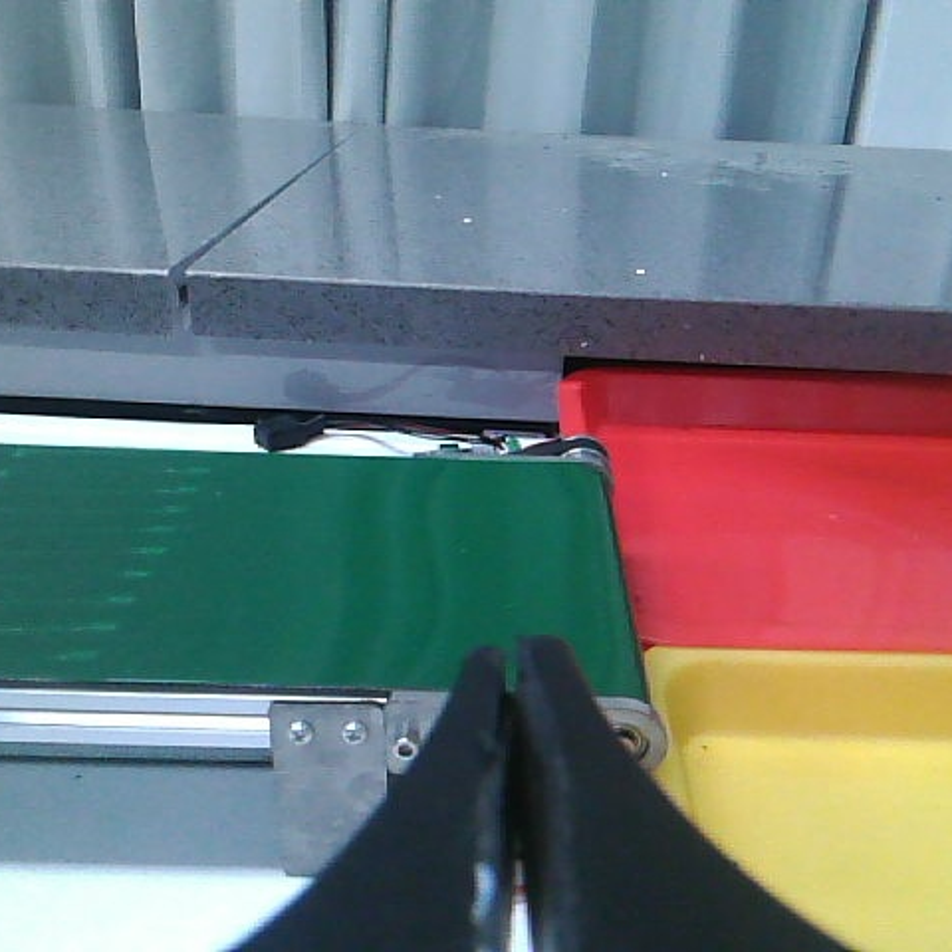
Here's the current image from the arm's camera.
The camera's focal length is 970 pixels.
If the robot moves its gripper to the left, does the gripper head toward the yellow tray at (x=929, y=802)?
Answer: Nope.
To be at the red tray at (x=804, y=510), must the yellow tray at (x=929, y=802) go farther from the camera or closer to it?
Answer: Farther.
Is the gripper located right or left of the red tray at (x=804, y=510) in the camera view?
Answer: Left.
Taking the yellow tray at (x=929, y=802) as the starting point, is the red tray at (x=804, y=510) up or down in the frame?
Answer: Up.
